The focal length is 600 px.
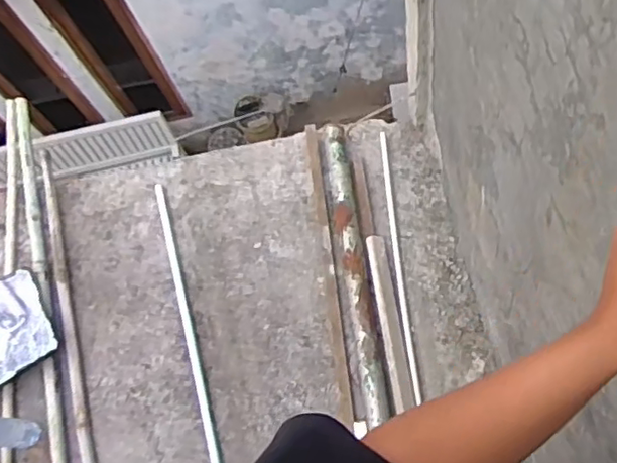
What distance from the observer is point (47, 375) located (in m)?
1.746

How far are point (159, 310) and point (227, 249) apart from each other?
0.831 feet

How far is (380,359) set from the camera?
156.4cm

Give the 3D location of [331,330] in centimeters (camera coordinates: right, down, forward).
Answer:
(7.2, 27.9, 167.7)

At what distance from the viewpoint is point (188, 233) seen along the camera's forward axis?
188.5cm

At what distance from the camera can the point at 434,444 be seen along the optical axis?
39.5 cm

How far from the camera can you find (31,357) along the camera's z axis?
5.684 ft

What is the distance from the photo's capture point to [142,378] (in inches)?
67.07

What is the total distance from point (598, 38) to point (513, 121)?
0.343 m

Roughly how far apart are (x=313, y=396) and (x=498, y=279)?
61.4cm

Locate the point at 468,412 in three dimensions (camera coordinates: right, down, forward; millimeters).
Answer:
(112, 127, 400)

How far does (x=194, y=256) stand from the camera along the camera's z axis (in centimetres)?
185.5

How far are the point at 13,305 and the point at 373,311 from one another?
3.205ft

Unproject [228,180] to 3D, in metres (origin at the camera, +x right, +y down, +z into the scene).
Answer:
(-0.229, -0.151, 1.951)

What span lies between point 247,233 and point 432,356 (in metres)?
0.661

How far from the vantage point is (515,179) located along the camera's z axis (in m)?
0.943

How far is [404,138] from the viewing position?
190.8 centimetres

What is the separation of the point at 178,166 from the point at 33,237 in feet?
1.517
